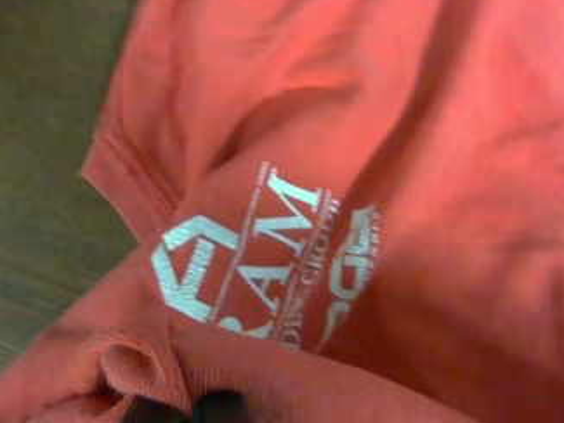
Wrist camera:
Range to the spot at pixel (x=261, y=333)?

9.0 inches.

Report the depth value at the spot at pixel (x=448, y=285).

10.2 inches.

what depth is the spot at pixel (x=285, y=331) at

9.1 inches.

What depth would a depth sensor at the camera report for the spot at pixel (x=384, y=300)?

9.9 inches.

Which has the larger depth value, the spot at pixel (x=236, y=172) or the spot at pixel (x=545, y=7)?

The spot at pixel (x=545, y=7).

The spot at pixel (x=316, y=130) is how far from the camera?

9.9 inches.

